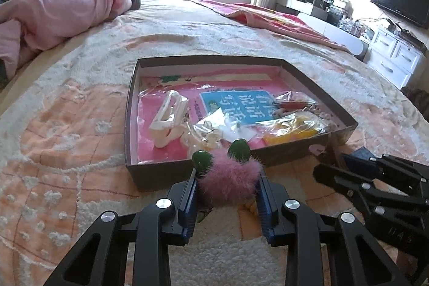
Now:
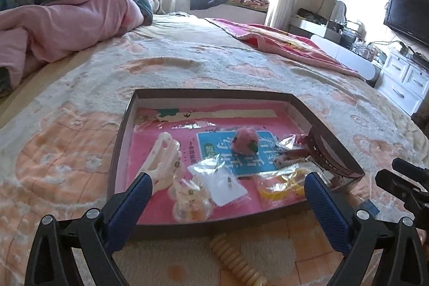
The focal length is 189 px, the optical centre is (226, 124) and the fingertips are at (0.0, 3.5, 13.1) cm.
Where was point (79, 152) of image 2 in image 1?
[87, 120]
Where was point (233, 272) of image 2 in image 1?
[251, 210]
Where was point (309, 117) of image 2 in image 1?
[302, 79]
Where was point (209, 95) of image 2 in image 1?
[208, 61]
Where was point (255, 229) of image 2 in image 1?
[266, 169]
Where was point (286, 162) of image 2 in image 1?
[285, 113]
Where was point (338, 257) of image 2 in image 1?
[344, 197]
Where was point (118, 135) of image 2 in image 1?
[128, 95]
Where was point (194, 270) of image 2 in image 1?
[213, 210]
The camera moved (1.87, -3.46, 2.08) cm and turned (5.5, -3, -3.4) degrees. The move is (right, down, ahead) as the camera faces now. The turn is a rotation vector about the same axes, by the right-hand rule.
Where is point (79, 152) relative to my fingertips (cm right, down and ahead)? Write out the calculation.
Same point in image 1: (87, 120)
Lens distortion: too large to triangulate
Depth by eye ≈ 19.3 cm
Right of the camera ≈ -19.8 cm
Down from the camera ≈ 3.9 cm
From the fingertips = (right, down, depth) - fingertips = (-19.8, 3.9, 19.3) - (0.0, 3.5, 13.1) = (-19.8, 0.4, 6.2) cm
Would closing now pinch that exact spot? no
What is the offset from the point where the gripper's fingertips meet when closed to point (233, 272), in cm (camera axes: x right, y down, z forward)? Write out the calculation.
Same point in image 1: (251, 210)
Lens distortion: too large to triangulate
Depth by eye ≈ 12.1 cm
Right of the camera ≈ 0.6 cm
Down from the camera ≈ 12.4 cm
From the fingertips = (right, down, depth) - fingertips = (0.6, 12.4, 12.1) - (0.0, 3.5, 13.1) = (0.6, 8.9, -1.0) cm
Would closing now pinch that exact spot? no
